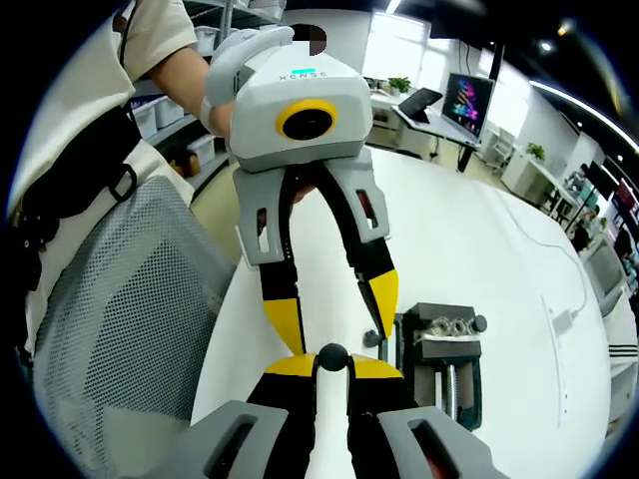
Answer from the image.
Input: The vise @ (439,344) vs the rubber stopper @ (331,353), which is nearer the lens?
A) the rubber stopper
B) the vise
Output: A
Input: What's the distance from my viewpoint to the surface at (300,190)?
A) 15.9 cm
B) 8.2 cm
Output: A
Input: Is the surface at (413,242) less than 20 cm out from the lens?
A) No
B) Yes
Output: A
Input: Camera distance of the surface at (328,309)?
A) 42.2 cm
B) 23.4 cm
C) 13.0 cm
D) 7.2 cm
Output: B
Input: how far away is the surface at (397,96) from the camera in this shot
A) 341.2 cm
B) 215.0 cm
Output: B
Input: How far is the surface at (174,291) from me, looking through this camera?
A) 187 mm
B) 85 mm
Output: A
